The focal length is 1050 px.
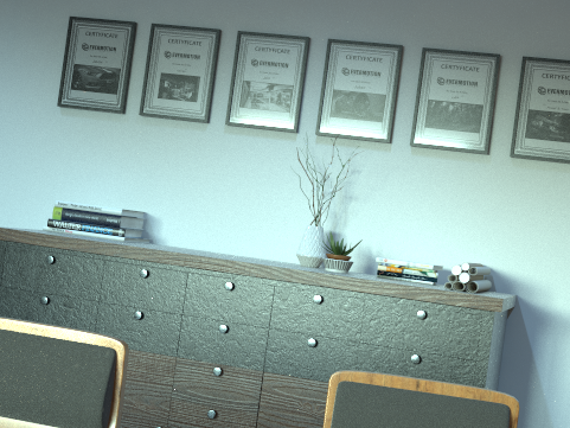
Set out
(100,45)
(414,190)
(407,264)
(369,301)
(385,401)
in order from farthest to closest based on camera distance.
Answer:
(100,45) → (414,190) → (407,264) → (369,301) → (385,401)

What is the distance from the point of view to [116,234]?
5193 millimetres

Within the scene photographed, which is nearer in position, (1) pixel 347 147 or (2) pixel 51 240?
(2) pixel 51 240

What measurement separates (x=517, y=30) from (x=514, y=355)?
156 centimetres

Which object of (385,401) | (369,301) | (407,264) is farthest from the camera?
(407,264)

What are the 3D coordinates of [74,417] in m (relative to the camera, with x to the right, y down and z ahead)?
(-0.44, 0.43, 2.23)

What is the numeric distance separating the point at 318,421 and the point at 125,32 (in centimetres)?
236

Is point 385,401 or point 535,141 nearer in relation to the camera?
point 385,401

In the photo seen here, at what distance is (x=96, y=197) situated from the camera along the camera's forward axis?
559 centimetres

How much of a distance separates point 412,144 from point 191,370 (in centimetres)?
153

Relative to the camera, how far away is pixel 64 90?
223 inches

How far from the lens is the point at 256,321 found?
453cm

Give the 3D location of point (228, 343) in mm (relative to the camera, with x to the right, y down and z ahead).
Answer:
(-244, 559, 4561)

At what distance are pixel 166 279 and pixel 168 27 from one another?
151 cm

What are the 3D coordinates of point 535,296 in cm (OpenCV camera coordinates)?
(118, 39, 491)

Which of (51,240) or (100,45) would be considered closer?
(51,240)

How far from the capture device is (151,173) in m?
5.51

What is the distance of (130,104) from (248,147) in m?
0.69

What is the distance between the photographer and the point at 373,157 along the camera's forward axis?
5.17 m

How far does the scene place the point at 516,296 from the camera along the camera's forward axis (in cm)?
492

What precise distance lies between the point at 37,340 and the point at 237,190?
123 inches

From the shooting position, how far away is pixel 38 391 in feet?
7.36

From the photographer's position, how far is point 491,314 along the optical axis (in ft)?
13.9
